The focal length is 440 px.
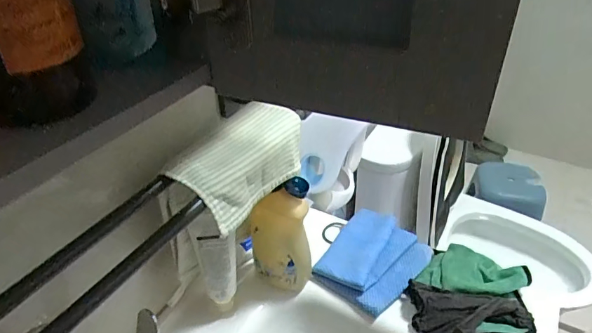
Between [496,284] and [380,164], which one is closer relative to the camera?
[496,284]

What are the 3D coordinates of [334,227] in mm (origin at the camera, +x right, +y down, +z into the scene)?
(63, 100, 721)

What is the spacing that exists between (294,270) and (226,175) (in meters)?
0.225

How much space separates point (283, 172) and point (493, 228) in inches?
37.68

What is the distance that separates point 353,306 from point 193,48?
413mm

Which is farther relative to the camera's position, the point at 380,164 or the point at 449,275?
the point at 380,164

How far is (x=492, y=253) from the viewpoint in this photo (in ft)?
4.173

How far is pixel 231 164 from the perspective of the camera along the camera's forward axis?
0.447 meters

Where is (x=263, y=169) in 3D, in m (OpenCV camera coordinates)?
(-0.035, 0.003, 0.475)

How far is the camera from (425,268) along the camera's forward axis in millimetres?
639

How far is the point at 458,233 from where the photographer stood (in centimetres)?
128.4

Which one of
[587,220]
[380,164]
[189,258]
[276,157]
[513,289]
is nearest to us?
[276,157]

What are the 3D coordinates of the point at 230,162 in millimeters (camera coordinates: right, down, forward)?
(-67, -4, 448)

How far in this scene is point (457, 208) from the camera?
128.1 centimetres

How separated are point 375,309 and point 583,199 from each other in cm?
145.0

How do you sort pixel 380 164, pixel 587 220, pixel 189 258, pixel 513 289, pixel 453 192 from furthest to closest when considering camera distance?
pixel 587 220, pixel 453 192, pixel 380 164, pixel 513 289, pixel 189 258

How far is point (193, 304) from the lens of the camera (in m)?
0.589

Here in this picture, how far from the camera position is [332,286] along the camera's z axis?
61.9cm

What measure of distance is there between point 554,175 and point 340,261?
1.372 meters

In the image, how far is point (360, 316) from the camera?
0.598 meters

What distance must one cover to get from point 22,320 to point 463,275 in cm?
54.3

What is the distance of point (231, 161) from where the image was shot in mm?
449

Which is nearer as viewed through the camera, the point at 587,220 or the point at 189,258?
the point at 189,258
